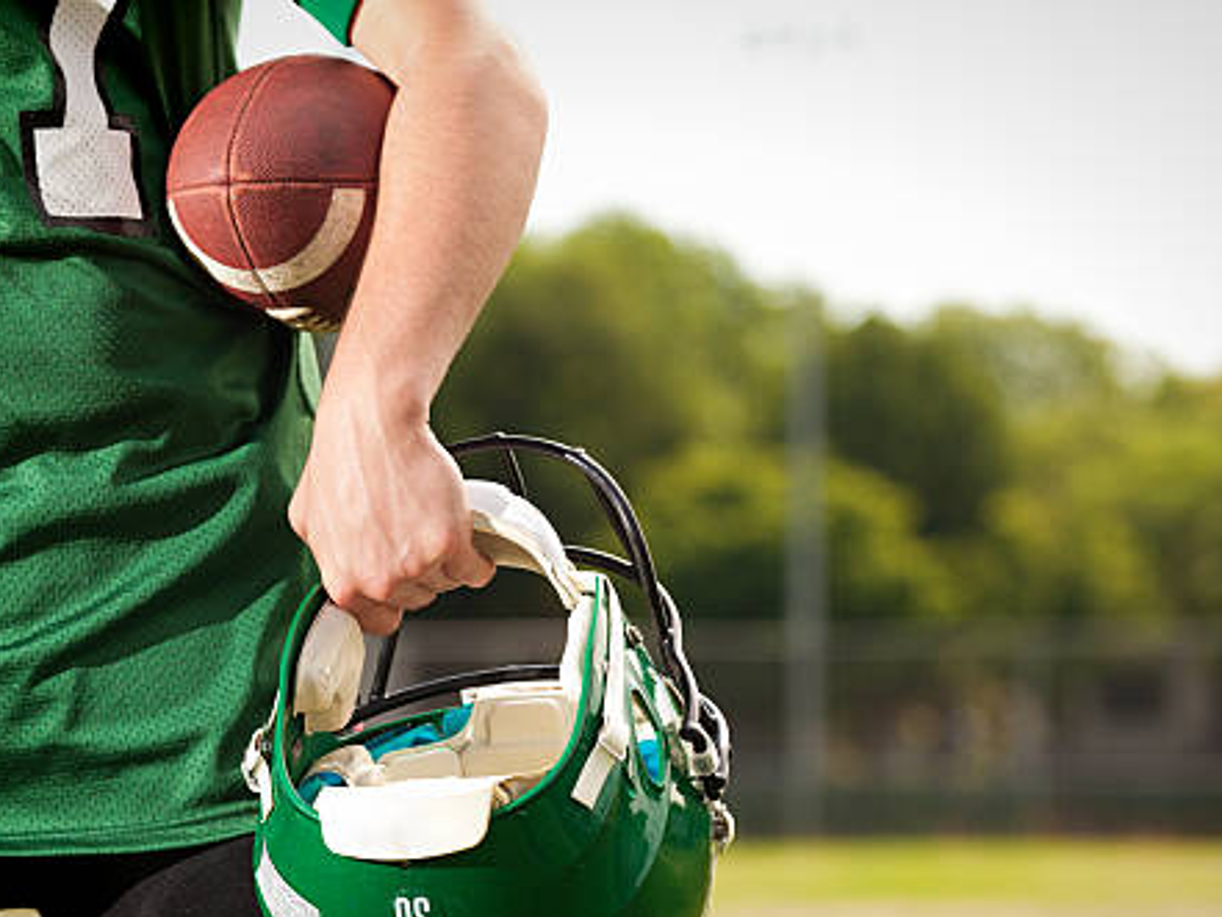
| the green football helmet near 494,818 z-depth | 157.6 centimetres. |
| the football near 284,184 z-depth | 183.7 centimetres. |
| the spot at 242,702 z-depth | 180.8 centimetres. |
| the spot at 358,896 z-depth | 160.7 centimetres. |
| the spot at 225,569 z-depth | 181.9 centimetres. |
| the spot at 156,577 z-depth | 179.0 centimetres. |
